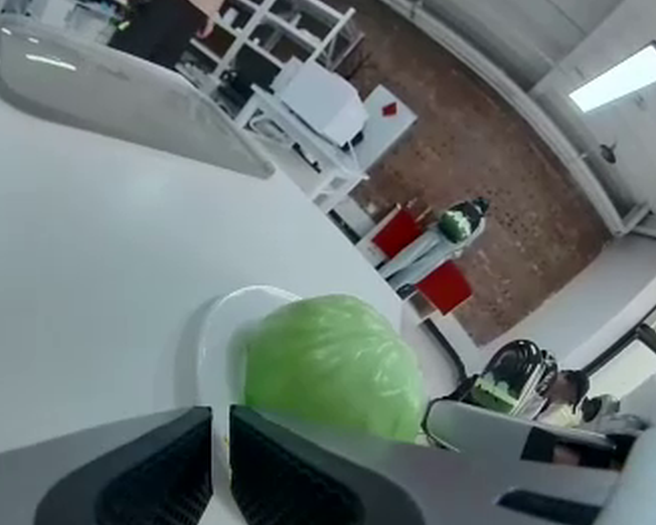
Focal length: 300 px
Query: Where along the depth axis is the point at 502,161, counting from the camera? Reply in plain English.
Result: Roughly 3551 mm.
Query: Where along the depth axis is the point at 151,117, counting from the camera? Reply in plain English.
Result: Roughly 265 mm.
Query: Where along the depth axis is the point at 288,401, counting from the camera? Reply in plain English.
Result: Roughly 123 mm.
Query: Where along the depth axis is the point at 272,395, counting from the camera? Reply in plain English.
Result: Roughly 126 mm.
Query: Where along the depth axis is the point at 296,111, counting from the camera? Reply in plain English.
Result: Roughly 1387 mm.
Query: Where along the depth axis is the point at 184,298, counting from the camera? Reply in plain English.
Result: Roughly 154 mm.
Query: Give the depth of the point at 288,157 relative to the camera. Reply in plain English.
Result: Its depth is about 1638 mm.
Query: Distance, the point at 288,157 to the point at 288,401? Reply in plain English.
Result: I get 1652 mm.
